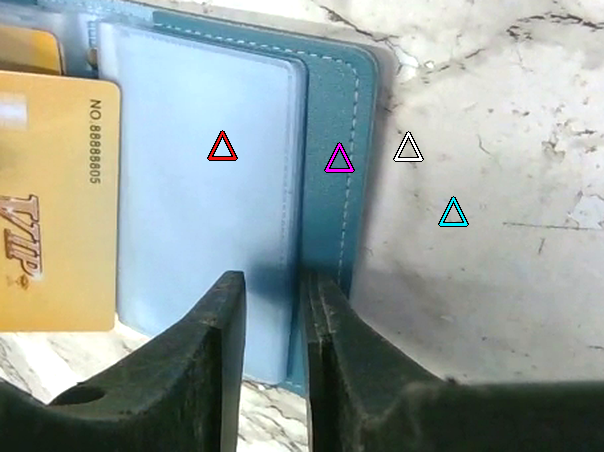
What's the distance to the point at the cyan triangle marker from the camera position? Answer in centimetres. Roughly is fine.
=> 13 cm
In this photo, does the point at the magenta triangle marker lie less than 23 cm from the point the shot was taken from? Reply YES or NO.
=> YES
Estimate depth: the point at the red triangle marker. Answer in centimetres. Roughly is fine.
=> 14 cm
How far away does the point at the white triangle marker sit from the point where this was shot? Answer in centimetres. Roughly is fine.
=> 13 cm
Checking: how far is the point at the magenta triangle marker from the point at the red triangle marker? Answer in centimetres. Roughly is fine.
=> 3 cm
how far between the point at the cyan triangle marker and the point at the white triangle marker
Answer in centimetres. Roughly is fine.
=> 2 cm
